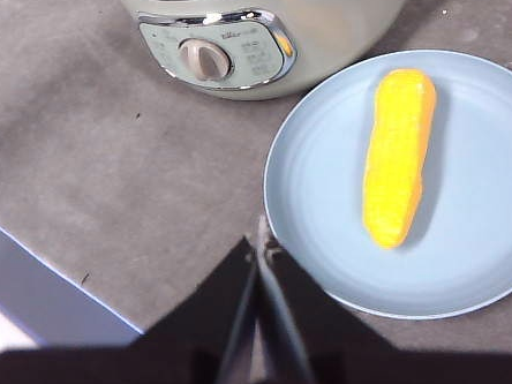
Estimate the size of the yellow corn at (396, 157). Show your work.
True size ~ 12.7 cm
Endpoints: (383, 246), (410, 69)
Apparent size = sqrt((410 - 383)**2 + (246 - 69)**2) = 179 px
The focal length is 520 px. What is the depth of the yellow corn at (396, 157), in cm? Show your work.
Distance = focal length * true size / apparent size = 520 * 12.7 / 179 = 36.9 cm
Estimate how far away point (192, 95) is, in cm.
48.5
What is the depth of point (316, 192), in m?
0.382
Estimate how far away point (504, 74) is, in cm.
36.0
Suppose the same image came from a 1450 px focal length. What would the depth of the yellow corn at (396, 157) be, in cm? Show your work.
Distance = focal length * true size / apparent size = 1450 * 12.7 / 179 = 102.9 cm
